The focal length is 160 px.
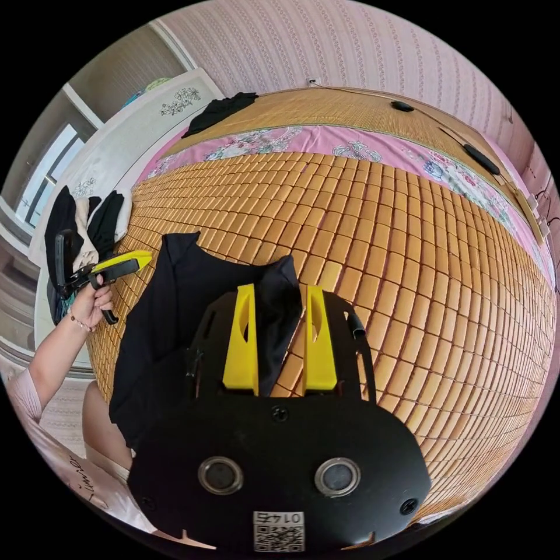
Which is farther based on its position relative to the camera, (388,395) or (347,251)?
(347,251)

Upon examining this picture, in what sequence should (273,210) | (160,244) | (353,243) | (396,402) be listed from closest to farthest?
1. (396,402)
2. (353,243)
3. (273,210)
4. (160,244)

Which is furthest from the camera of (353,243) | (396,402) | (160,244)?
(160,244)

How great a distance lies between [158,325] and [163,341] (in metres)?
0.029

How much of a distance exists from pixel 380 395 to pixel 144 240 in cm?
55.4

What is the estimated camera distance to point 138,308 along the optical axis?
243mm

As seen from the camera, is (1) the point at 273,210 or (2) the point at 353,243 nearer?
(2) the point at 353,243

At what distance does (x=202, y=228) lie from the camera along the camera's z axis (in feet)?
0.878

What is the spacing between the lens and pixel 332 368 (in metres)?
0.064

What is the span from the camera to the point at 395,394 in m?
0.123

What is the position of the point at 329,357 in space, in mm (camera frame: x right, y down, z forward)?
(22, 32, 68)

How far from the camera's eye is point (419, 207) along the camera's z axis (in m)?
0.172

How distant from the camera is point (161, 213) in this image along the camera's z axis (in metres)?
0.349

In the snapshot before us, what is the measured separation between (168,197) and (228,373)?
524 millimetres

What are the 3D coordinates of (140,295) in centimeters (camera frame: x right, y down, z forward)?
(-29.5, 1.8, 26.9)

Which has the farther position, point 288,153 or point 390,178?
point 288,153

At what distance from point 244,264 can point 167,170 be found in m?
0.695

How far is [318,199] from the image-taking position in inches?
8.60

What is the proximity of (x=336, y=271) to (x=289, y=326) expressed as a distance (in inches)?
3.18

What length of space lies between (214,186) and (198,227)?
11.4 cm

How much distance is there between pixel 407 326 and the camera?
0.140m

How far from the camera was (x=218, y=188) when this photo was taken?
11.80 inches

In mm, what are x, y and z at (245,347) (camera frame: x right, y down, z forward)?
(-17, 29, 72)
